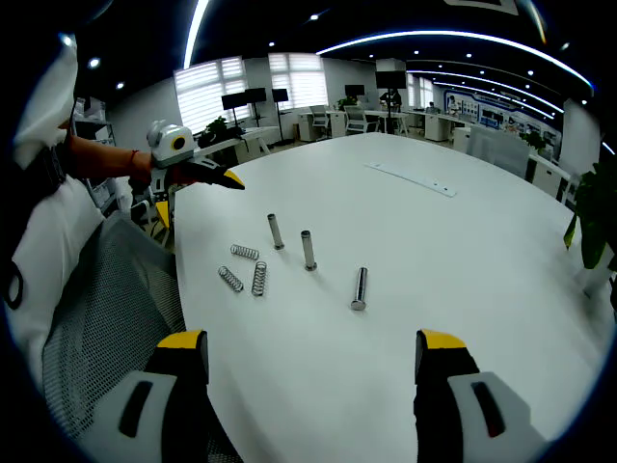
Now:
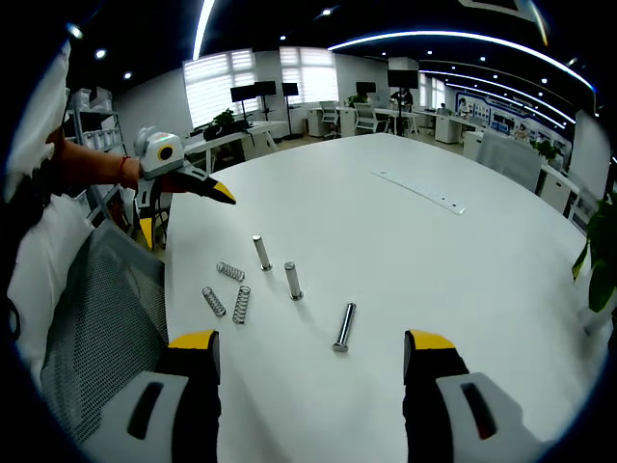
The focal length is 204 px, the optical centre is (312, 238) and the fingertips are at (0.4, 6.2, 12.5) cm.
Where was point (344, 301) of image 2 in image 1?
[356, 267]
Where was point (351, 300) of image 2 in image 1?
[362, 265]
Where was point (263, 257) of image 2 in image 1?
[276, 235]
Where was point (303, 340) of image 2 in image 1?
[321, 303]
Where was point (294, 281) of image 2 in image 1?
[309, 251]
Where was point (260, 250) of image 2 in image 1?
[274, 228]
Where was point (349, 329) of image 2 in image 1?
[364, 289]
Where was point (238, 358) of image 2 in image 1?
[258, 327]
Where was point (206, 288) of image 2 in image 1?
[222, 268]
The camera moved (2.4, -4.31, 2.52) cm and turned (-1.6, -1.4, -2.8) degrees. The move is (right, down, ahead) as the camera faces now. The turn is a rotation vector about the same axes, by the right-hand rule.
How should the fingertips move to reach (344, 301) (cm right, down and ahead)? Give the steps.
In image 1: (356, 267)
Lens distortion: small
Corrected for the turn = (356, 267) rotated by (1.6, 1.4, 2.8) degrees = (360, 264)
Parallax in y = 264 - 301 = -37 px
Pixels from centre = 264 - 238 = 26 px
Depth = (focal length * move down - pixels from centre * move ahead) / parallax = (204 * (-4.31) - 26 * 2.52) / (-37) = (-879.24 - 65.52) / (-37) = -944.76 / (-37) = 25.5 cm
Right of the camera ~ 4.2 cm
Down from the camera ~ 8.2 cm
From the fingertips = (right, down, depth) - fingertips = (4.2, 8.2, 25.5) - (0.4, 6.2, 12.5) = (3.8, 2.0, 13.0) cm
Is that point where the fingertips would close? no
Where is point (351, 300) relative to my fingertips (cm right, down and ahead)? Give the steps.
In image 1: (362, 265)
Lens distortion: small
Corrected for the turn = (362, 265) rotated by (1.6, 1.4, 2.8) degrees = (366, 262)
Parallax in y = 262 - 300 = -38 px
Pixels from centre = 262 - 238 = 24 px
Depth = (focal length * move down - pixels from centre * move ahead) / parallax = (204 * (-4.31) - 24 * 2.52) / (-38) = (-879.24 - 60.48) / (-38) = -939.72 / (-38) = 24.7 cm
Right of the camera ~ 5.0 cm
Down from the camera ~ 7.8 cm
From the fingertips = (right, down, depth) - fingertips = (5.0, 7.8, 24.7) - (0.4, 6.2, 12.5) = (4.6, 1.6, 12.2) cm
Is that point where the fingertips would close? no
